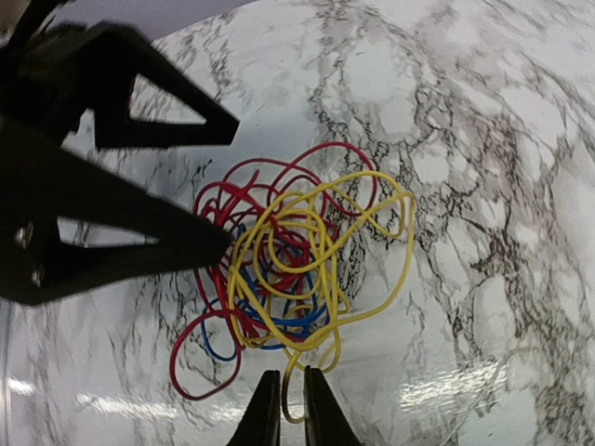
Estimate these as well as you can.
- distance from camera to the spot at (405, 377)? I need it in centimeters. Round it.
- roughly 13 centimeters
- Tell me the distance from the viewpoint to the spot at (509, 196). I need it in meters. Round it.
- roughly 0.15 meters
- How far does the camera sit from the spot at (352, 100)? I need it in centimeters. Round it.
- roughly 21 centimeters
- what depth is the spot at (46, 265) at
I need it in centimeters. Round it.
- roughly 8 centimeters
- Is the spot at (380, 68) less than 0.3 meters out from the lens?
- yes
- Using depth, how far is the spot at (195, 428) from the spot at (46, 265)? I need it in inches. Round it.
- roughly 5 inches
